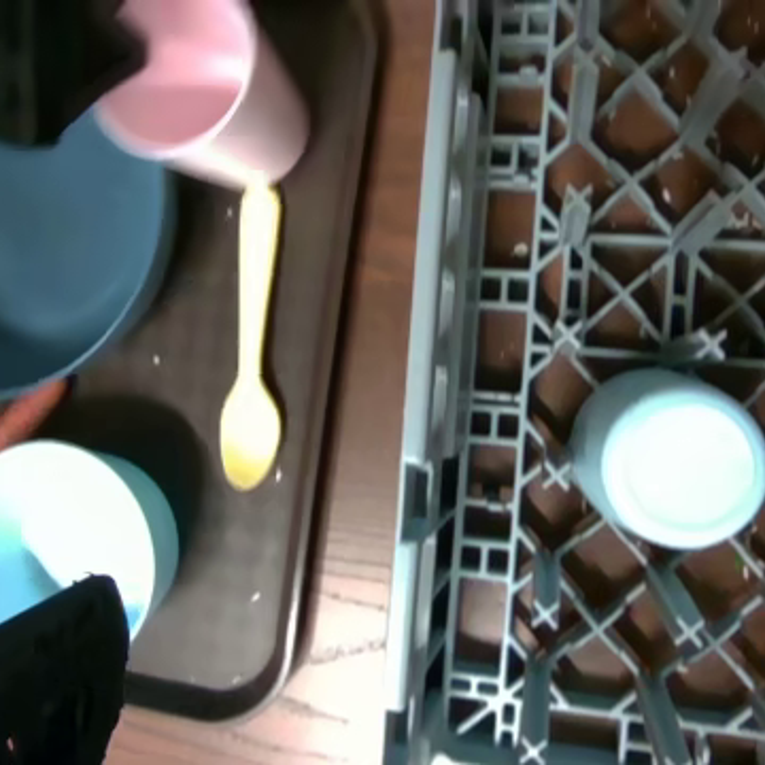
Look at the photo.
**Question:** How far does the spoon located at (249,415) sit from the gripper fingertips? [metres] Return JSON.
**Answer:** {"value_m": 0.292}

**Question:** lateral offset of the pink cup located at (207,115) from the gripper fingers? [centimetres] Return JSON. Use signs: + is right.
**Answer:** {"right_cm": -10.5}

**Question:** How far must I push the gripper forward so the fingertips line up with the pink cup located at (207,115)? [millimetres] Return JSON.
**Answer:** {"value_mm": 255}

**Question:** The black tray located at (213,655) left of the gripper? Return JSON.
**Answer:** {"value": true}

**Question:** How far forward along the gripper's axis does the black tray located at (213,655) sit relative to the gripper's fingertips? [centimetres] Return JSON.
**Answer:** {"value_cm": 20.8}

